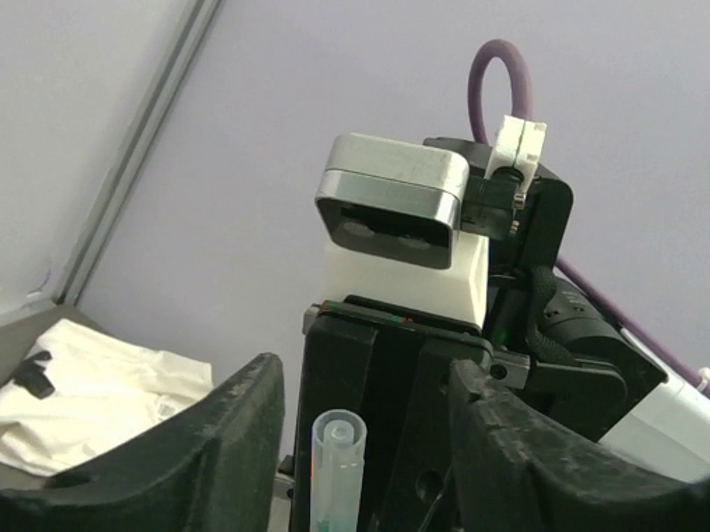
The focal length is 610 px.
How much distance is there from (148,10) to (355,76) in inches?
9.76

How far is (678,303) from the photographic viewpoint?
2.303 feet

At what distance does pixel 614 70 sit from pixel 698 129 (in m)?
0.114

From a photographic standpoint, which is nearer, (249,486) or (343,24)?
(249,486)

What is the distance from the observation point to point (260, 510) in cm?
11.5

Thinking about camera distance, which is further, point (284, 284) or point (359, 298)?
point (284, 284)

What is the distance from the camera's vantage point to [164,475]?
0.238 feet

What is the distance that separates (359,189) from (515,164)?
0.162ft

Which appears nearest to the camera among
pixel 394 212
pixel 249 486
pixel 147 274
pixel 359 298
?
pixel 249 486

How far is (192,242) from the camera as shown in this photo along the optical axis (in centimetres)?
85.7

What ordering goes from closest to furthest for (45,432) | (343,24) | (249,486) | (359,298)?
(249,486)
(359,298)
(45,432)
(343,24)

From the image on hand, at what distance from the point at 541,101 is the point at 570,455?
0.685 metres

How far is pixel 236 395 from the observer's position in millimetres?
110

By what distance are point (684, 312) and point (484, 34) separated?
0.404 metres

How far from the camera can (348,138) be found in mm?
180

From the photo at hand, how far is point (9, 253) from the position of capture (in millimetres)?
755

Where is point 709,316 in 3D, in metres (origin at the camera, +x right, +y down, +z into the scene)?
(0.420, 0.059, 0.696)

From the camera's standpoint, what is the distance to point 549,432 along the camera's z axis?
0.301 ft

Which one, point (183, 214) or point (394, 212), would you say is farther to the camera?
point (183, 214)

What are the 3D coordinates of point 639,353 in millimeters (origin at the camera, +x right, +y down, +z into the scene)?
(137, 42, 283)

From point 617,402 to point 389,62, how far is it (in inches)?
22.33

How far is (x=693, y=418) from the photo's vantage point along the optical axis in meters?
0.309

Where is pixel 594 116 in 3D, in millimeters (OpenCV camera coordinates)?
(275, -171, 690)
